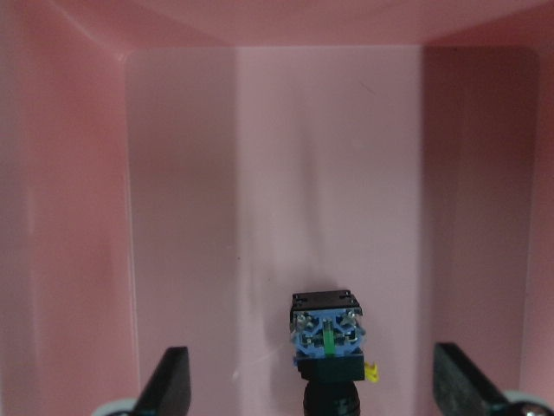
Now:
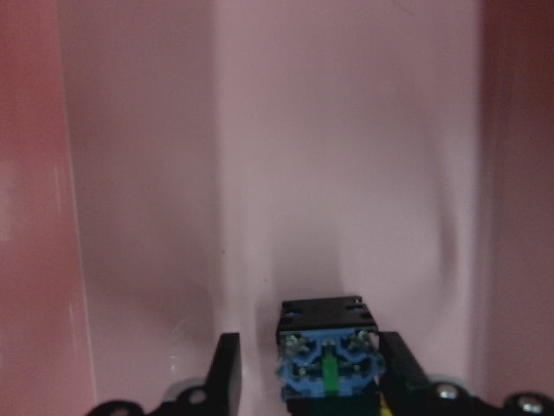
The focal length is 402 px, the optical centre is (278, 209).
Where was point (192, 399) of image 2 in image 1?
on the gripper
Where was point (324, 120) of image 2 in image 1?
[313, 164]
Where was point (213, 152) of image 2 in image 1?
[233, 186]
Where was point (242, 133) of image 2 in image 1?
[255, 173]
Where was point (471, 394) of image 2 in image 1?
on the gripper
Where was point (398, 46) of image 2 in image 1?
[365, 114]
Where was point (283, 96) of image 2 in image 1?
[284, 147]
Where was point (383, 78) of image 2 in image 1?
[355, 136]
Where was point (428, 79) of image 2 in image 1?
[385, 137]
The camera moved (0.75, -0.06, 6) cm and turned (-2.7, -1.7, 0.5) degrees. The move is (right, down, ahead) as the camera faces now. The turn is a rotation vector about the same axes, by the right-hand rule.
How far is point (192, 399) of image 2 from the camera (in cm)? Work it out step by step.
Same point in image 1: it moves with the camera, so can't triangulate
Estimated depth ≈ 11.2 cm
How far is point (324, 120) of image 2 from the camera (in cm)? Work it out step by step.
Same point in image 1: (313, 164)
Lens distortion: small
Without the rotation = (313, 164) rotated by (2.7, 1.7, -0.5) degrees = (325, 144)
Parallax in y = 144 − 120 = 24 px
Pixels from centre = 144 − 209 = -65 px
Depth = (focal length × move down − pixels from centre × move ahead) ÷ parallax = (402 × (-0.06) − (-65) × 6) ÷ 24 = (-24.12 − (-390)) ÷ 24 = 365.88 ÷ 24 = 15.2 cm
